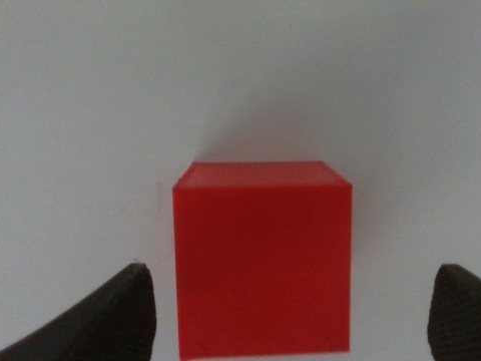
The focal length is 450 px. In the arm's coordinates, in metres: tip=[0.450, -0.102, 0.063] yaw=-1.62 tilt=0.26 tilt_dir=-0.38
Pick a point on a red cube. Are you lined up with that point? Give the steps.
Red cube: pixel (263, 258)
Spot straight below the gripper: (286, 299)
Offset right in the image: about -0.007 m
Offset up in the image: about 0.012 m
Image right, in the arm's axes = (cos(yaw), sin(yaw)) = (cos(-1.62), sin(-1.62)) = (-0.049, -0.999)
Image up, in the arm's axes = (-sin(yaw), cos(yaw)) = (0.999, -0.049)
Move = offset right * image right + offset up * image up = -0.007 * (-0.049, -0.999) + 0.012 * (0.999, -0.049) = (0.012, 0.006) m
New position = tip + move = (0.450, -0.102) + (0.012, 0.006) = (0.462, -0.096) m
Distance to move = sqrt(0.012^2 + 0.006^2) = 0.013 m
Lined up (within 0.02 m)? 0.013 < 0.02, so yes
